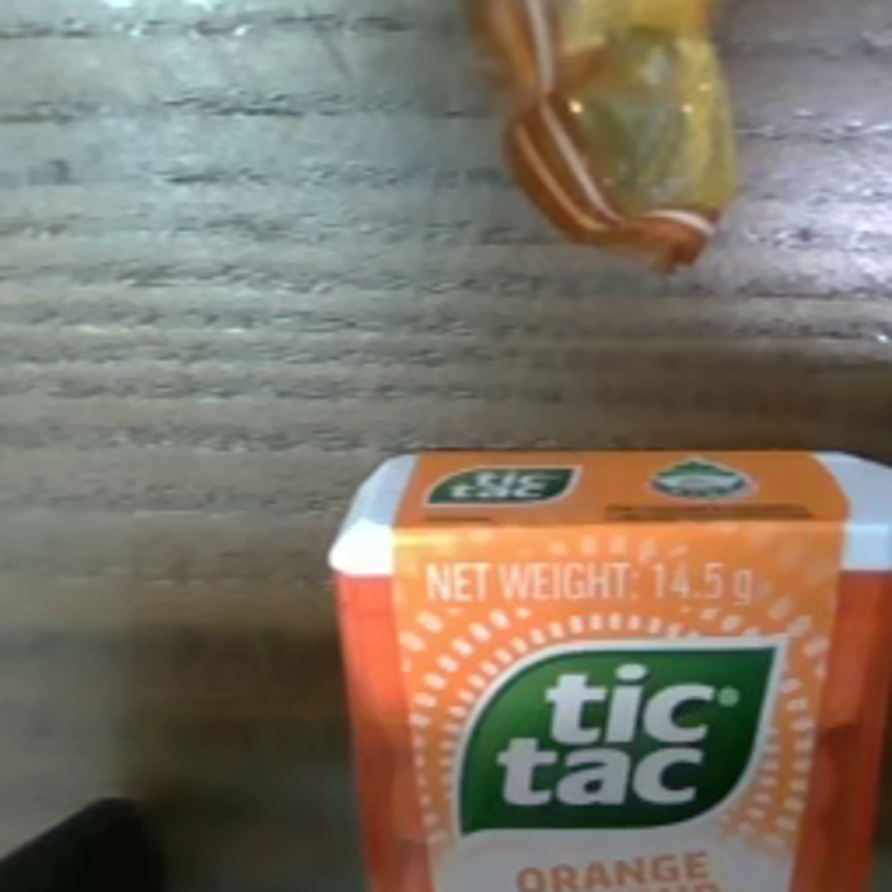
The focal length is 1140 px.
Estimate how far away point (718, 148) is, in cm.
7.4
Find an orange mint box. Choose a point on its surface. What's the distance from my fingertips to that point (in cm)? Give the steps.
Where the fingertips would meet: pixel (559, 884), depth: about 9.6 cm
Orange mint box: pixel (624, 613), depth: about 7.3 cm
Ahead = object depth - fingertip depth = 7.3 - 9.6 = -2.3 cm
Right of the fingertips: about 0.4 cm
Down from the fingertips: about -2.6 cm
Total distance = sqrt(ahead^2 + right^2 + down^2) = sqrt((-2.3)^2 + 0.4^2 + (-2.6)^2) = 3.5 cm
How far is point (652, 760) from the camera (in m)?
0.08
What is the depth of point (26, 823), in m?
0.10
